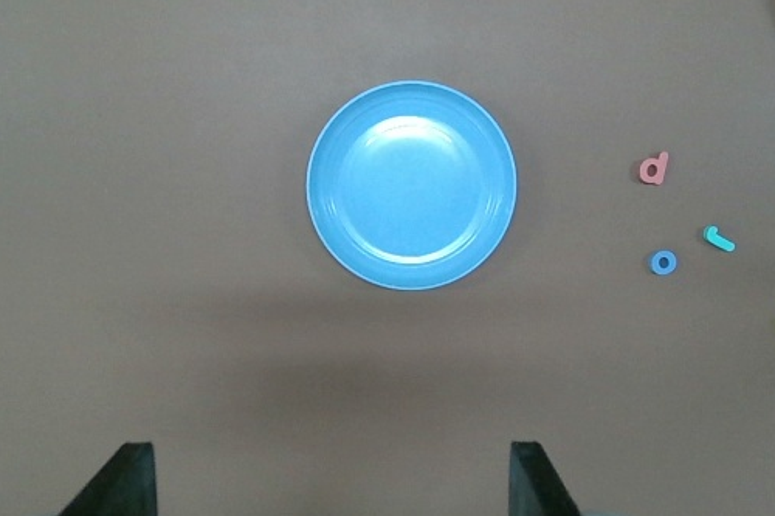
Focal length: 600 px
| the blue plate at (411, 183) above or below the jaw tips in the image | above |
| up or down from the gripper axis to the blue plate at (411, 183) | up |
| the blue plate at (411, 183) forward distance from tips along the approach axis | 0.427 meters |
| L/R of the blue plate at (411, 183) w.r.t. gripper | right |
